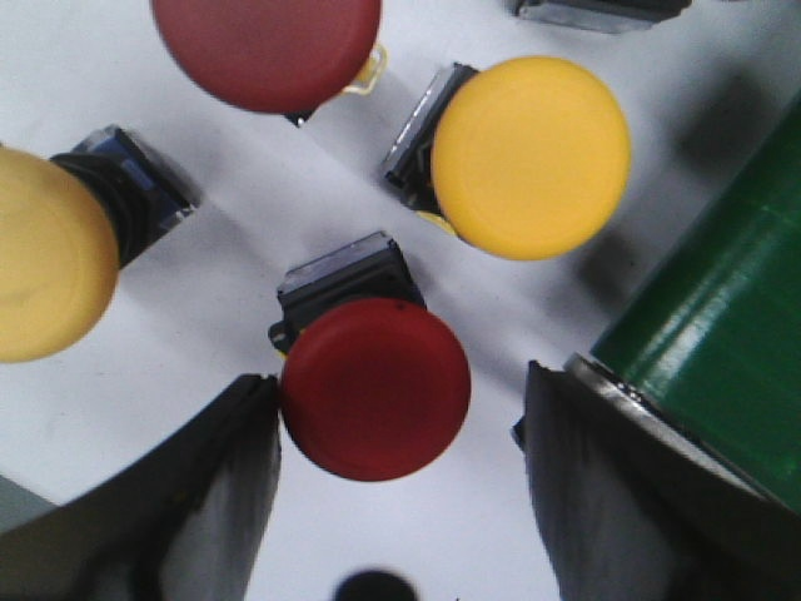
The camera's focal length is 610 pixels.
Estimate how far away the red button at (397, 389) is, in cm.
12.1
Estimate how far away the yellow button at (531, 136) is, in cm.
11.2
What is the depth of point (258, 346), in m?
0.193
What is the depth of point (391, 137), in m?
0.185
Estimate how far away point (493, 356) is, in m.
0.206
